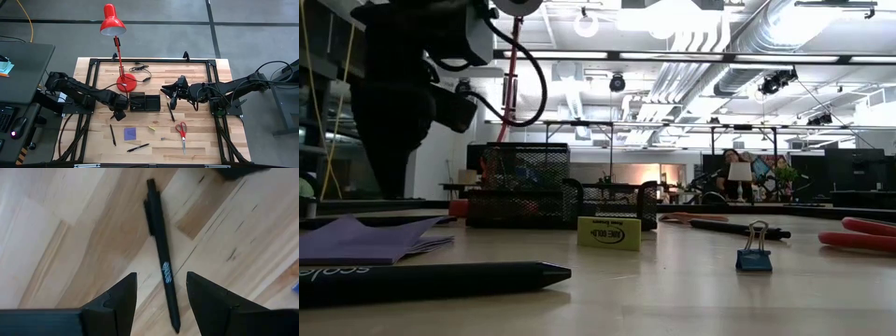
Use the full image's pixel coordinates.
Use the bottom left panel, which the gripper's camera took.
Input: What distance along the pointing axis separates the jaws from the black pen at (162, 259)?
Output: ~2.3 centimeters
